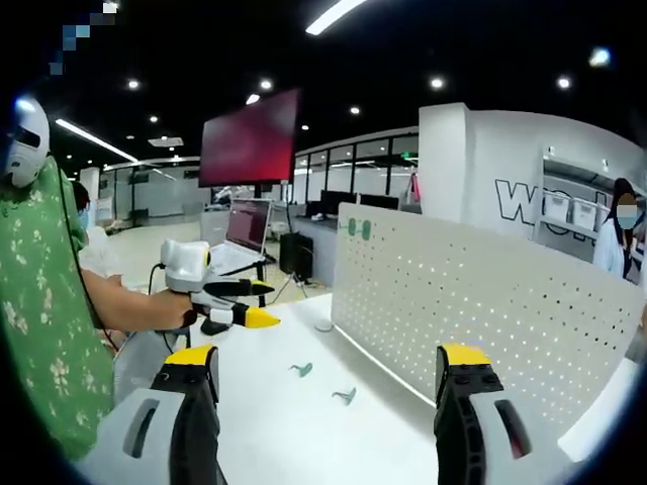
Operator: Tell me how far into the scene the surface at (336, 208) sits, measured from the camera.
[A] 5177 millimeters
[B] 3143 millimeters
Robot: B
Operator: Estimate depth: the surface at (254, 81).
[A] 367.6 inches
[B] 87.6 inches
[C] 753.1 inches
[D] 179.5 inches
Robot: B
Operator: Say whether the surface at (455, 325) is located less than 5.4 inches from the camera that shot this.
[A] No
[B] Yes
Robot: A
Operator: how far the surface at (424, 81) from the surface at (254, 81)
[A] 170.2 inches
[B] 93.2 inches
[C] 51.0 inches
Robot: B
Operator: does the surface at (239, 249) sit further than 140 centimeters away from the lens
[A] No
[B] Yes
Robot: A
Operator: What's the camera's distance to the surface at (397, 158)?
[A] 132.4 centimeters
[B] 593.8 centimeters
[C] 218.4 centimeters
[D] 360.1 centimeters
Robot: D
